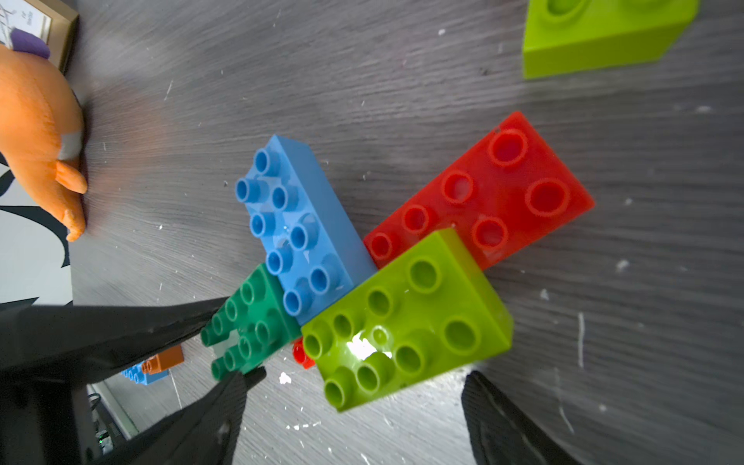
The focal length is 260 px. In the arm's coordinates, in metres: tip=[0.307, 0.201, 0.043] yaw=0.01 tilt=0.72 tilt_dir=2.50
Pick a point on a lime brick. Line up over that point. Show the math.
Lime brick: pixel (424, 318)
Going straight down, the gripper lands at: (360, 382)
Error right in the picture ≈ 0.026 m
Error up in the picture ≈ 0.031 m
Picture right, in the arm's axes = (cos(yaw), sin(yaw)) = (cos(0.01), sin(0.01)) = (1.000, 0.010)
Picture up, in the arm's axes = (-sin(yaw), cos(yaw)) = (-0.010, 1.000)
Move = error right * picture right + error up * picture up = 0.026 * (1.000, 0.010) + 0.031 * (-0.010, 1.000) = (0.026, 0.031) m
New position = tip + move = (0.307, 0.201) + (0.026, 0.031) = (0.333, 0.232) m
Length of the move = sqrt(0.026^2 + 0.031^2) = 0.040 m
Lined up already (within 0.02 m)? 0.040 >= 0.02, so no
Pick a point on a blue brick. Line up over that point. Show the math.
Blue brick: pixel (319, 259)
Going straight down, the gripper lands at: (360, 382)
Error right in the picture ≈ -0.012 m
Error up in the picture ≈ 0.042 m
Picture right, in the arm's axes = (cos(yaw), sin(yaw)) = (cos(0.01), sin(0.01)) = (1.000, 0.010)
Picture up, in the arm's axes = (-sin(yaw), cos(yaw)) = (-0.010, 1.000)
Move = error right * picture right + error up * picture up = -0.012 * (1.000, 0.010) + 0.042 * (-0.010, 1.000) = (-0.012, 0.042) m
New position = tip + move = (0.307, 0.201) + (-0.012, 0.042) = (0.295, 0.243) m
Length of the move = sqrt((-0.012)^2 + 0.042^2) = 0.044 m
Lined up already (within 0.02 m)? 0.044 >= 0.02, so no
